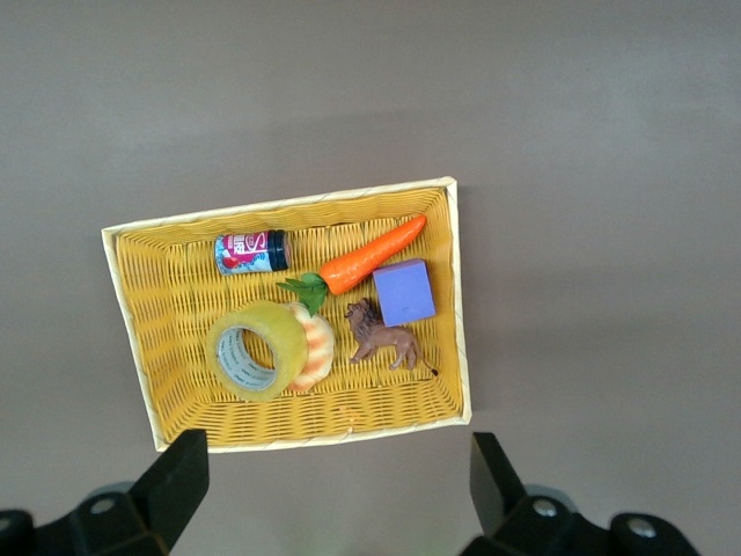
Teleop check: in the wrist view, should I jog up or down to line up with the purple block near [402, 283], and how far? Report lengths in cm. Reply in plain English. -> 1.6 cm up in the wrist view.
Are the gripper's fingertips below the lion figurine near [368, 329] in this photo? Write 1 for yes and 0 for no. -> 1.
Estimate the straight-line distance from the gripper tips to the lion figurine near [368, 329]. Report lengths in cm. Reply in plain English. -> About 38.2 cm straight-line.
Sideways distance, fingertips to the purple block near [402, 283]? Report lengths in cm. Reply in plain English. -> Approximately 4.7 cm to the right.
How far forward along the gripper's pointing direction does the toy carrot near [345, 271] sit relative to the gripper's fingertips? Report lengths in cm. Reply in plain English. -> 36.5 cm along the approach axis.
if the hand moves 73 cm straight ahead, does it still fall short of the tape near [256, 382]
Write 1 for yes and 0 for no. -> 0
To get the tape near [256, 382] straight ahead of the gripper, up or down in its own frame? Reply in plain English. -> In the tool frame, the vertical direction toward the tape near [256, 382] is down.
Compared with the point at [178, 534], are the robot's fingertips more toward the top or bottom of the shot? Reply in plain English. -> The robot's fingertips are nearer the top of the shot than the point at [178, 534].
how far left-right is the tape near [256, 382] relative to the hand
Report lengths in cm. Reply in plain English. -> From here, 12.7 cm to the left.
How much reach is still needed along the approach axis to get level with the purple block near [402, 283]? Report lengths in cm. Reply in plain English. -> About 34.5 cm.
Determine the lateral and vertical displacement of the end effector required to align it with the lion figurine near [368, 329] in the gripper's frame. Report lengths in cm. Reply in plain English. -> Move the gripper 0.9 cm to the right and 4.5 cm down.
